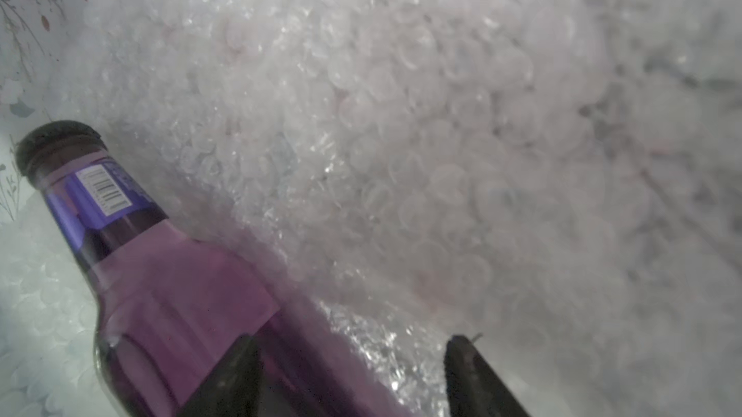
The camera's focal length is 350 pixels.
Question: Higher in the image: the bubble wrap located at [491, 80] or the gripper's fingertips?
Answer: the bubble wrap located at [491, 80]

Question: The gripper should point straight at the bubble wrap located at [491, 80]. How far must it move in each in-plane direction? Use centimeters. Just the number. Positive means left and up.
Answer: (-4, 7)

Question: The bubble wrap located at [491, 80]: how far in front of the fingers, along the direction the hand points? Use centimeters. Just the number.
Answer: 3

